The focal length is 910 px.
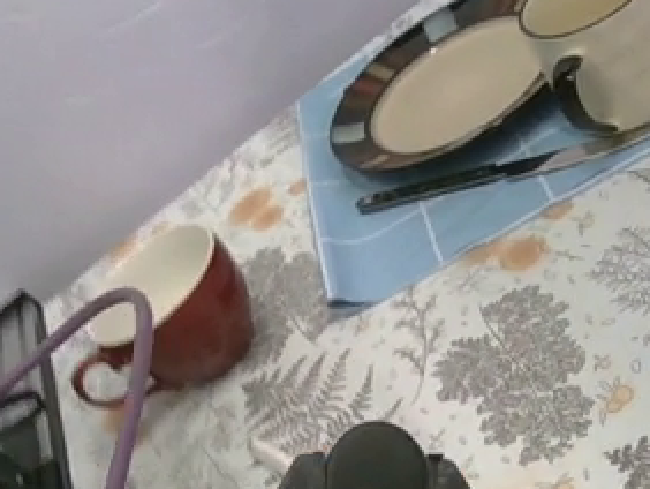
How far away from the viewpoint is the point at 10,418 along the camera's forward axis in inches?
30.06

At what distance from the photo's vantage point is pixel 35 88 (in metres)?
0.876

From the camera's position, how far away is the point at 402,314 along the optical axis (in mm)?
587

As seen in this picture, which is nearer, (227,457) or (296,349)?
(227,457)

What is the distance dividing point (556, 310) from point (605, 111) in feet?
0.458

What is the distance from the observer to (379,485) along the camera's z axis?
0.097 metres

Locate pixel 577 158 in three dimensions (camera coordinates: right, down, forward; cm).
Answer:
(16.5, -5.6, 59.4)

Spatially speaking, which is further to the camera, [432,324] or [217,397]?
[217,397]

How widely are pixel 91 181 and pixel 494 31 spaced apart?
42.0 centimetres

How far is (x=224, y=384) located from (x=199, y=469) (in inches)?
2.86

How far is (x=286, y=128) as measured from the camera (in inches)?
35.01

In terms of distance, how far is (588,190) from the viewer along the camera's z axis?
56.8 centimetres

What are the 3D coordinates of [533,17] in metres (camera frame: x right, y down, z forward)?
(0.131, -0.141, 0.581)

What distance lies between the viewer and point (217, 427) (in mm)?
611

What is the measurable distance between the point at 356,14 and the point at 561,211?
44.2 centimetres

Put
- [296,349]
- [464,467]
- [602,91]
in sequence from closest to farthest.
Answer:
[464,467] < [602,91] < [296,349]

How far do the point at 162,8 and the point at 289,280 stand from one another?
0.333m

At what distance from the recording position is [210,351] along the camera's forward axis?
62.5 centimetres

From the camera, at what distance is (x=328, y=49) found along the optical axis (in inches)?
37.24

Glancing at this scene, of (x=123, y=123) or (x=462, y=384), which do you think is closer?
(x=462, y=384)

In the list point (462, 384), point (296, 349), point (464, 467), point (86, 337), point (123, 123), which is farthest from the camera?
point (123, 123)

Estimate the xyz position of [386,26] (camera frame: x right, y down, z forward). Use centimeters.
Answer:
(6.4, -21.9, 95.5)

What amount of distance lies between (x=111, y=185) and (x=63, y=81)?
0.358 feet
